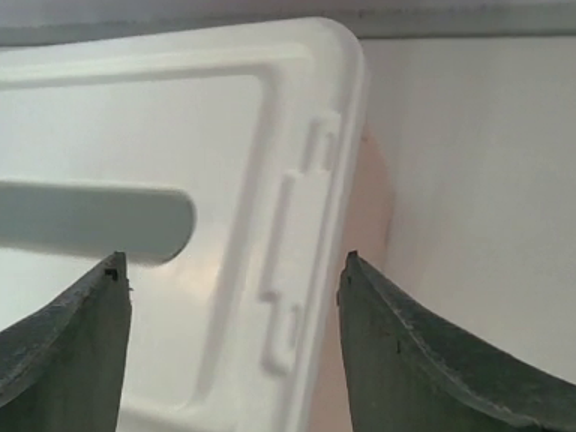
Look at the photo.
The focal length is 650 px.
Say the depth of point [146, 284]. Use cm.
28.0 centimeters
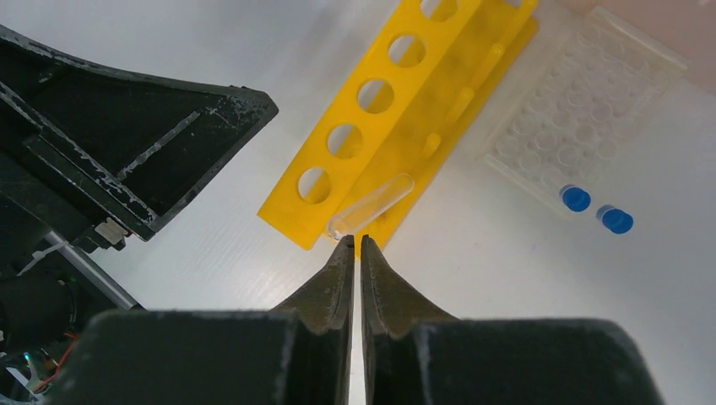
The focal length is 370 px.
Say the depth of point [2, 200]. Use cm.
13.1 centimeters
